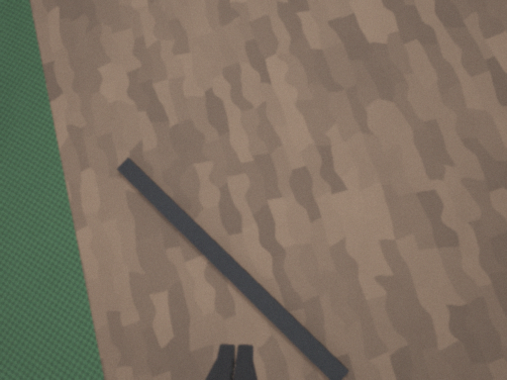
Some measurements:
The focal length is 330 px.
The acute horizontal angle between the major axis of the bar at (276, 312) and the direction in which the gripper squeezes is 42°.
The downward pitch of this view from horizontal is 78°.
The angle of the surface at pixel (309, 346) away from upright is 90°.
